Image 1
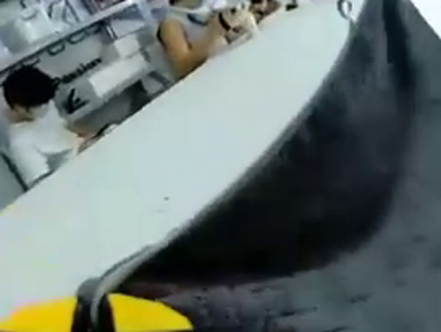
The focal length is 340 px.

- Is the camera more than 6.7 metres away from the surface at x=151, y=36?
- No
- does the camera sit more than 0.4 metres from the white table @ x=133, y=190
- Yes
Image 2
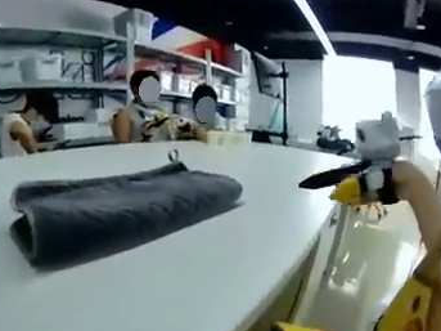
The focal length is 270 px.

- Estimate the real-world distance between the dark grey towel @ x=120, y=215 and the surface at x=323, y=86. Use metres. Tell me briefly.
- Somewhere around 6.79 metres.
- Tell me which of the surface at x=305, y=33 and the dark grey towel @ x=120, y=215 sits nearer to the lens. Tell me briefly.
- The dark grey towel @ x=120, y=215 is in front.
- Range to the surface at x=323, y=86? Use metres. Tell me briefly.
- 6.18 metres or so.
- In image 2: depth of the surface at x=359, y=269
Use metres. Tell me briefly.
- 2.11 metres.
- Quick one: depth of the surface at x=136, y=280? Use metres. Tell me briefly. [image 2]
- 0.23 metres or so.
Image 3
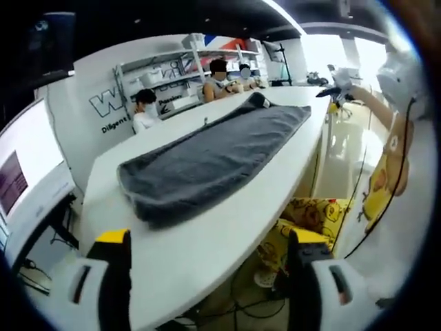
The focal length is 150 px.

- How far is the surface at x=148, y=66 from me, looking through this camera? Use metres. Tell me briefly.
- Looks like 2.49 metres.
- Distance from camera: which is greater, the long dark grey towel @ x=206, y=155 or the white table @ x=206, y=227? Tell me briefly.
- It would be the long dark grey towel.
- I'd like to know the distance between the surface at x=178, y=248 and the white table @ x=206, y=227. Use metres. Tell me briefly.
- My estimate is 0.05 metres.
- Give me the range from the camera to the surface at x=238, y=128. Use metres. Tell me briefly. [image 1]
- Around 0.79 metres.
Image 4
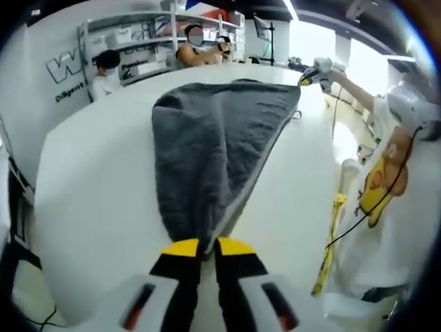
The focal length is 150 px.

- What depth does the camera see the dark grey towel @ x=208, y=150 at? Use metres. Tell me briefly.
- It's roughly 0.19 metres from the lens.
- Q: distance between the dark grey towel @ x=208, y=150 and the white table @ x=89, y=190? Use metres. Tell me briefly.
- I'd say 0.21 metres.
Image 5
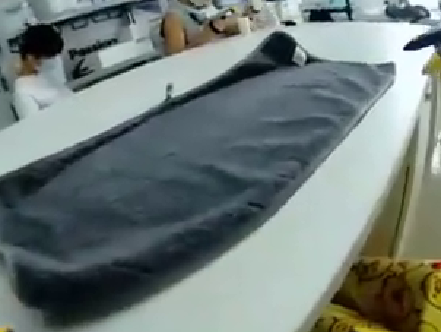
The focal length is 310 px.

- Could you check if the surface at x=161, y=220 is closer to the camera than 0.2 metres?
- No
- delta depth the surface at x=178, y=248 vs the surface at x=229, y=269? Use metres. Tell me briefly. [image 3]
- My estimate is 0.03 metres.
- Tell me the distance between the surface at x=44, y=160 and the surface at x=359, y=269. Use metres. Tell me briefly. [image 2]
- About 2.50 metres.
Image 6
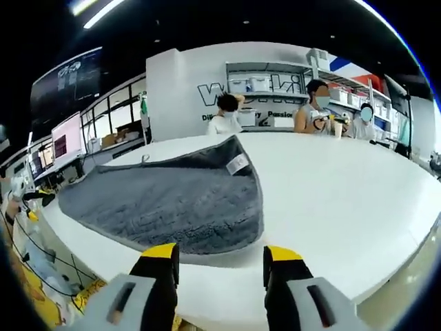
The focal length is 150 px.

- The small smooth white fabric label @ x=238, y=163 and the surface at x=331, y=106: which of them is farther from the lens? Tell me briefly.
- The surface at x=331, y=106 is the farther one.
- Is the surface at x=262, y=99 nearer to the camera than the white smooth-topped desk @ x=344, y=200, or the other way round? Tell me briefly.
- Pretty sure it's the white smooth-topped desk @ x=344, y=200.
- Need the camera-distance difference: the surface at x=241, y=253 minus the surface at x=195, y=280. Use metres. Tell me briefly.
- by 0.03 metres
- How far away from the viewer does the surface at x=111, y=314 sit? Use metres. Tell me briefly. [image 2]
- 0.17 metres or so.
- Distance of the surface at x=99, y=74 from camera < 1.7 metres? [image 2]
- No
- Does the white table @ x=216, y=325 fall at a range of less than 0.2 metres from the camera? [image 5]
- Yes
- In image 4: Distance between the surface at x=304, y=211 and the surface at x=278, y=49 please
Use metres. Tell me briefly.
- Best guess: 6.36 metres.
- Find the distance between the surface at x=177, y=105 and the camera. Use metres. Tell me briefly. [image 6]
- About 2.80 metres from the camera.
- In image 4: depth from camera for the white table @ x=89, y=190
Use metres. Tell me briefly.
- The depth is 0.18 metres.
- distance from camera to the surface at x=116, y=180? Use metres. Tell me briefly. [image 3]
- That's 0.39 metres.
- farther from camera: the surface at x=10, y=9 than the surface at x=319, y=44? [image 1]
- Yes
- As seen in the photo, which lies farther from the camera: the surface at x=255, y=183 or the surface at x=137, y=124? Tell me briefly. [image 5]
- The surface at x=137, y=124 is further.
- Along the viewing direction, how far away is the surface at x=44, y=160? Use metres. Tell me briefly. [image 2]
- Roughly 0.88 metres.
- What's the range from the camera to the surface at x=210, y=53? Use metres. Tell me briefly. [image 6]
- Somewhere near 2.34 metres.
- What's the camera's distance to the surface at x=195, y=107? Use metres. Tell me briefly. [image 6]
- The surface at x=195, y=107 sits about 2.87 metres away.
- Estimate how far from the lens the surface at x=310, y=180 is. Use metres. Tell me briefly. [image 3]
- Looks like 0.63 metres.
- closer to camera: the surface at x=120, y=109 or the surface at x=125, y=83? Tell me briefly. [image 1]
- Closer: the surface at x=125, y=83
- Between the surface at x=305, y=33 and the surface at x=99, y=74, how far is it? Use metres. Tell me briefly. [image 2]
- It comes to 4.67 metres.
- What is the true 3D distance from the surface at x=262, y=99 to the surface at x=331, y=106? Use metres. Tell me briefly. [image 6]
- Estimated: 1.66 metres.
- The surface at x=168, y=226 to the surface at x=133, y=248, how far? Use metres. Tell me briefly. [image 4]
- Looks like 0.05 metres.
